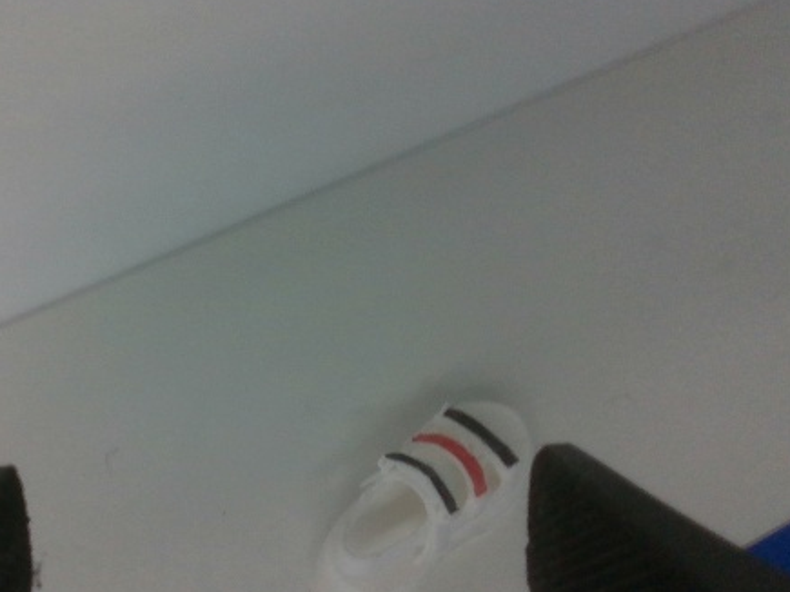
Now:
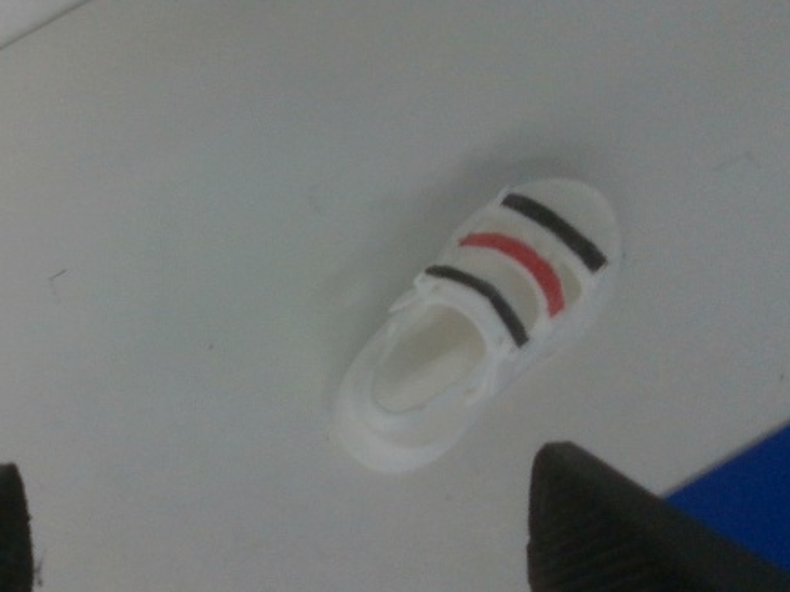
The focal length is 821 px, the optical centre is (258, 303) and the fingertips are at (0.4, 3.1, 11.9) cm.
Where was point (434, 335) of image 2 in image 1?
[393, 510]
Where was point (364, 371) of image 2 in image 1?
[340, 533]
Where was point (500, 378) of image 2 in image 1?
[439, 540]
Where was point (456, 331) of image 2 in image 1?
[409, 506]
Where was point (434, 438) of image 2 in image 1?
[393, 588]
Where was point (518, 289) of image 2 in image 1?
[452, 474]
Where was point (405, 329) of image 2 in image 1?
[372, 501]
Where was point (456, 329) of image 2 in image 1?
[409, 505]
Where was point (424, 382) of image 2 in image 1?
[384, 541]
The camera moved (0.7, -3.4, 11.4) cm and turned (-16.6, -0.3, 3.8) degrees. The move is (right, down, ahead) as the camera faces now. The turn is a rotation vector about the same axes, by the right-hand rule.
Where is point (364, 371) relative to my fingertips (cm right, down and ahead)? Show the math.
In image 1: (340, 533)
Lens distortion: small
Corrected for the turn = (340, 533) rotated by (16.6, 0.3, -3.8) degrees = (348, 284)
Shift in y = 284 − 371 = -87 px
Pixels from centre = 284 − 303 = -19 px
Depth = (focal length × move down − pixels from centre × move ahead) / shift = (821 × (-3.4) − (-19) × 11.4) / (-87) = (-2791.4 − (-216.6)) / (-87) = -2574.8 / (-87) = 29.6 cm
Right of the camera = (x − centre x) × depth / focal length = (364 − 258) × 29.6 / 821 = 3.8 cm
Down from the camera = (y − centre y) × depth / focal length = (371 − 303) × 29.6 / 821 = 2.5 cm
Offset = (right, down, depth) − fingertips = (3.8, 2.5, 29.6) − (0.4, 3.1, 11.9) = (3.4, -0.6, 17.7) cm
Between the fingers? no
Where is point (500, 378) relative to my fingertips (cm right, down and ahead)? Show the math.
In image 1: (439, 540)
Lens distortion: small
Corrected for the turn = (439, 540) rotated by (16.6, 0.3, -3.8) degrees = (444, 284)
Shift in y = 284 − 378 = -94 px
Pixels from centre = 284 − 303 = -19 px
Depth = (focal length × move down − pixels from centre × move ahead) / shift = (821 × (-3.4) − (-19) × 11.4) / (-94) = (-2791.4 − (-216.6)) / (-94) = -2574.8 / (-94) = 27.4 cm
Right of the camera = (x − centre x) × depth / focal length = (500 − 258) × 27.4 / 821 = 8.1 cm
Down from the camera = (y − centre y) × depth / focal length = (378 − 303) × 27.4 / 821 = 2.5 cm
Offset = (right, down, depth) − fingertips = (8.1, 2.5, 27.4) − (0.4, 3.1, 11.9) = (7.7, -0.6, 15.5) cm
Between the fingers? no
